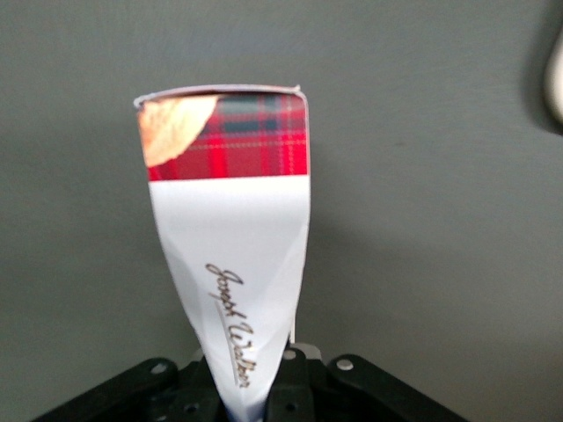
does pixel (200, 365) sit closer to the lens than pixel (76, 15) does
Yes.
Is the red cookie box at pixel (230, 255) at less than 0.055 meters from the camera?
No.
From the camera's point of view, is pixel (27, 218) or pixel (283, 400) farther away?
Pixel (27, 218) is farther.
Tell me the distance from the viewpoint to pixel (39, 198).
I'd say 0.198 meters.
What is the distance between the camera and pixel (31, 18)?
That's 0.174 meters.
